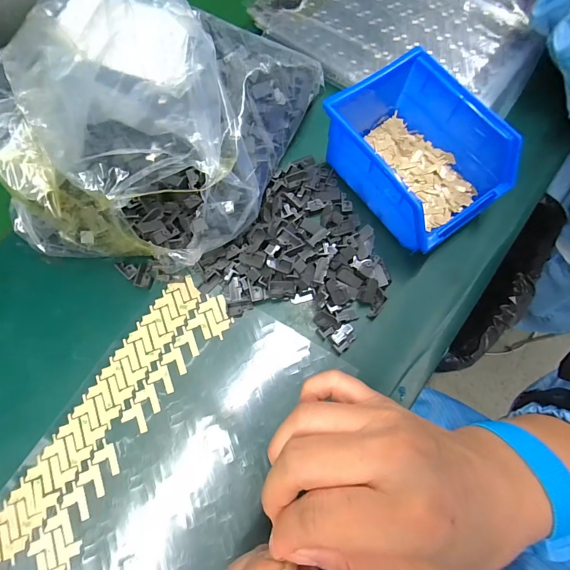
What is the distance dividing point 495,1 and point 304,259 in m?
0.377

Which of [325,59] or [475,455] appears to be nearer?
[475,455]

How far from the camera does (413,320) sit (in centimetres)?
30.0

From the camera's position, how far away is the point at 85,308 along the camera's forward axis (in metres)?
0.298

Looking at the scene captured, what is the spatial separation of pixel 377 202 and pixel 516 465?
0.704 feet

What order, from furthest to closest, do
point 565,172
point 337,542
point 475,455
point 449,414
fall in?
point 565,172, point 449,414, point 475,455, point 337,542

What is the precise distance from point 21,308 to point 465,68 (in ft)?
1.586

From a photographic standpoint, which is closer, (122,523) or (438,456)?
(438,456)

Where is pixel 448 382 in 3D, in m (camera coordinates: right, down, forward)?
(0.479, 0.286, 1.028)

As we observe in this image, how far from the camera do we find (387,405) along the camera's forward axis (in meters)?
0.171

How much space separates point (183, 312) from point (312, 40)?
0.310m

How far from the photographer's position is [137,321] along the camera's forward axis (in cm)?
29.0

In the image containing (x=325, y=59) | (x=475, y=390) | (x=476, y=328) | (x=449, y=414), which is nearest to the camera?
(x=325, y=59)

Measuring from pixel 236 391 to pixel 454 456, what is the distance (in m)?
0.168

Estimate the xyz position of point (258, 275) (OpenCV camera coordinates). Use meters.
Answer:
(-0.022, -0.008, 0.294)

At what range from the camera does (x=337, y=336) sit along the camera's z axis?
284 mm

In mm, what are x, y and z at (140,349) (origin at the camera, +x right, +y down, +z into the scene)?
(-116, 52, 283)

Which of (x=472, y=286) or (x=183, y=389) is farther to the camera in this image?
(x=472, y=286)

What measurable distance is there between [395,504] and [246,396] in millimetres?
166

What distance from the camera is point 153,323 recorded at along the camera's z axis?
291 mm

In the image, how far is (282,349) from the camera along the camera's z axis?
0.289m

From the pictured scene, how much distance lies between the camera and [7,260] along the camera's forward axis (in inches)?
11.89

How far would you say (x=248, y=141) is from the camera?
288 millimetres
